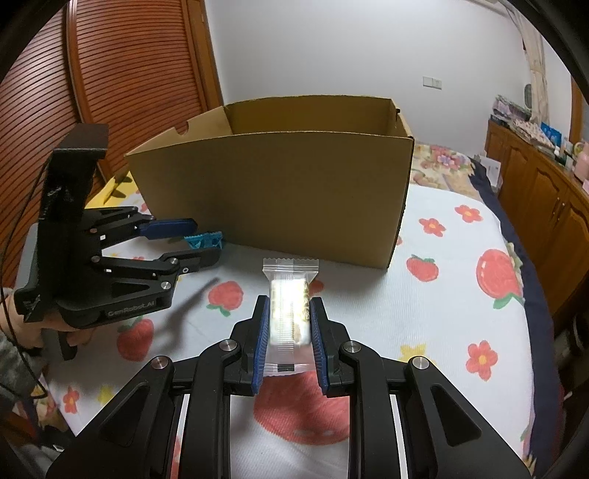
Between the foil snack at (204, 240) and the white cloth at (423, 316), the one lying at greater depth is the foil snack.
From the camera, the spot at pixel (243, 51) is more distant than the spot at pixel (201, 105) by 470mm.
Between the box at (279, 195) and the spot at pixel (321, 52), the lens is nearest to the box at (279, 195).
